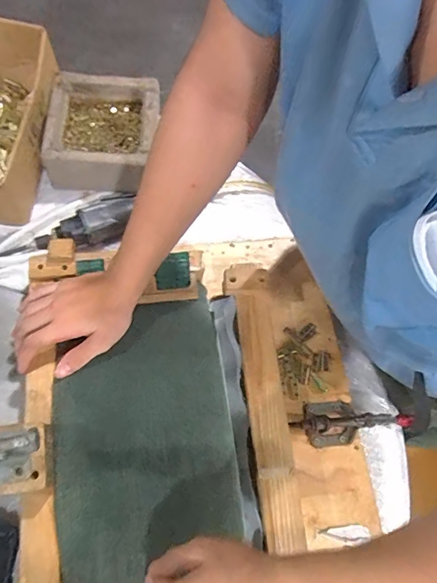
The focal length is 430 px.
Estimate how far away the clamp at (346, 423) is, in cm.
56.2
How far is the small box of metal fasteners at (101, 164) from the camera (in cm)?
67.7
